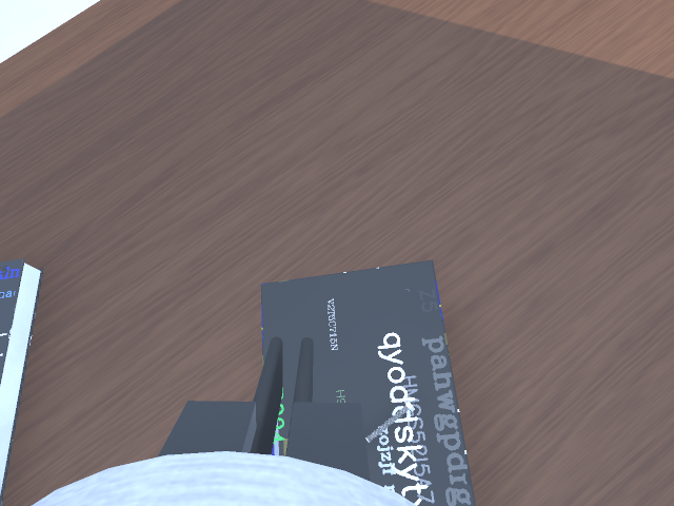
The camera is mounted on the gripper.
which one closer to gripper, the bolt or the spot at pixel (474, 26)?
bolt
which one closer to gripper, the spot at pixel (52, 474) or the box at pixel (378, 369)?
box
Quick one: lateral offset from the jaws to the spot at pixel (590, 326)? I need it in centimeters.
right by 16.4
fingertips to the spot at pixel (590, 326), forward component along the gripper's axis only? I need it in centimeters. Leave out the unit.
13.2
